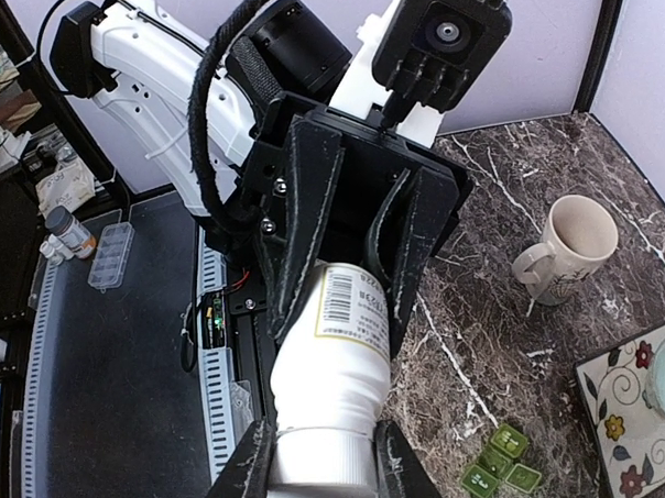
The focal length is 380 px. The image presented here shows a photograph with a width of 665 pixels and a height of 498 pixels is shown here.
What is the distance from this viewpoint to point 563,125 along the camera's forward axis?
0.644 metres

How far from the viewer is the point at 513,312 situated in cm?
46.6

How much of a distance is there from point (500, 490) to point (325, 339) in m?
0.414

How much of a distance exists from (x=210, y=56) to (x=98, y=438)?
1.830 ft

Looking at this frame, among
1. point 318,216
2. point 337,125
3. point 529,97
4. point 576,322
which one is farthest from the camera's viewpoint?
point 529,97

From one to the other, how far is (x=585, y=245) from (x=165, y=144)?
1.669 ft

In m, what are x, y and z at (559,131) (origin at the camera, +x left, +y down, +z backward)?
(-0.456, -0.233, -0.636)

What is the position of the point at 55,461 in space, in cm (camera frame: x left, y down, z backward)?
(42.9, 33.4, -41.2)

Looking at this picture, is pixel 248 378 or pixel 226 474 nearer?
pixel 226 474

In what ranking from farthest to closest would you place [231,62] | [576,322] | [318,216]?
[576,322] > [231,62] > [318,216]

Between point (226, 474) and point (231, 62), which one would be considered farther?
point (231, 62)

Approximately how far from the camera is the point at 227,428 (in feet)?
1.410

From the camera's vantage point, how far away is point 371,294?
113 mm

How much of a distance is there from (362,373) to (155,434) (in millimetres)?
475

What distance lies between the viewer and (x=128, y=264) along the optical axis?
0.595 meters

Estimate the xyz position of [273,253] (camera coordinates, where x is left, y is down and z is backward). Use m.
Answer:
(0.023, 0.002, -0.149)

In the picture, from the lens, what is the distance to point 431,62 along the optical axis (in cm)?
11.6

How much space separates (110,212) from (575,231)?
79.9cm

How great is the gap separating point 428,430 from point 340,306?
377mm

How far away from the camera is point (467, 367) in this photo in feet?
1.435

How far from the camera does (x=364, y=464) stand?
0.250ft

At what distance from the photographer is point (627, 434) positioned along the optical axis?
0.338m

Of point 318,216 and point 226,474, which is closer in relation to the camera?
point 226,474
